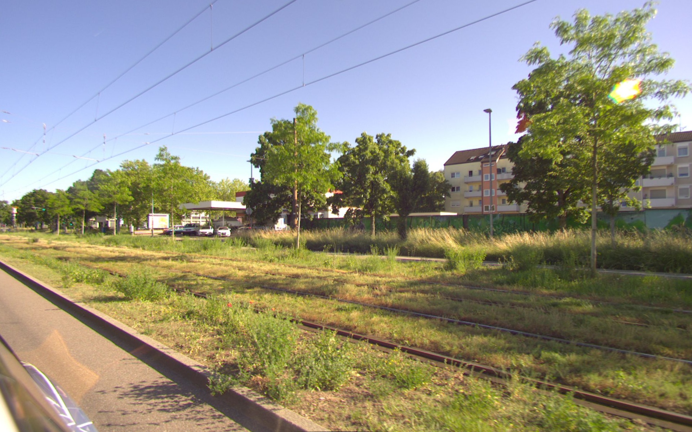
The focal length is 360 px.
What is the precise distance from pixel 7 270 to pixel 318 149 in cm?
1128

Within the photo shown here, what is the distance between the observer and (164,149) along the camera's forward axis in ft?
73.8

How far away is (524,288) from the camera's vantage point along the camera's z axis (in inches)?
325

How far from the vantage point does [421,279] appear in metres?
9.81

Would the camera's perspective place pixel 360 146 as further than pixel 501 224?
Yes

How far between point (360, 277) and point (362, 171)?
69.6 ft

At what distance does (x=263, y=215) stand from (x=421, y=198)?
2142 centimetres

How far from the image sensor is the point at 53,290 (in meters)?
7.98

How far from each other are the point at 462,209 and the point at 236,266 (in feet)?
204

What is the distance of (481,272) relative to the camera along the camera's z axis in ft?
34.5

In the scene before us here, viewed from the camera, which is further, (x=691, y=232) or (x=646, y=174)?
(x=691, y=232)

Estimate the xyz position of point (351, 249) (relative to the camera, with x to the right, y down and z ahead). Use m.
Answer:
(0.67, 2.07, 21.82)

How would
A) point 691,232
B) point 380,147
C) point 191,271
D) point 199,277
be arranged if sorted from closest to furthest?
point 199,277, point 191,271, point 691,232, point 380,147

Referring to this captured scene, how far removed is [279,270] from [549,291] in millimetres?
7913

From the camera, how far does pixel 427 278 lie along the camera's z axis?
10.1m

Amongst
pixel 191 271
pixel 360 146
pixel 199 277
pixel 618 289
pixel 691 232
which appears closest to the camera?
pixel 618 289

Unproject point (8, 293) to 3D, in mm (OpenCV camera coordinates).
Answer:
(-7593, 1754, 8230)

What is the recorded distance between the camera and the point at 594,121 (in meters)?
8.37

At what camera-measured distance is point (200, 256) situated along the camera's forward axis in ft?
59.6

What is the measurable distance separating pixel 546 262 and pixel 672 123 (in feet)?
13.1

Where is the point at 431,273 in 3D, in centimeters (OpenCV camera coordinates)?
(281, 174, 1108)

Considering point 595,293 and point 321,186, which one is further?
point 321,186

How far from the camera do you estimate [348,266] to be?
12971mm
